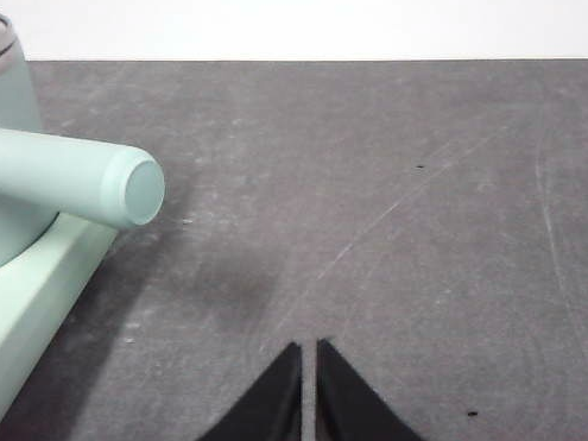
1. Which one's further back, the spot at pixel [341, 285] or the spot at pixel [222, 426]?
spot at pixel [341, 285]
2. what depth is the spot at pixel [543, 184] at
[mm] Number only.
412
3. Work out how far the spot at pixel [543, 184] is from the spot at pixel [126, 273]. [mm] Number only.
312
4. i need the depth for the spot at pixel [126, 273]
[mm] Number only.
333
5. How much distance separates the camera from the spot at pixel [361, 256] (mm)? Number only.
342
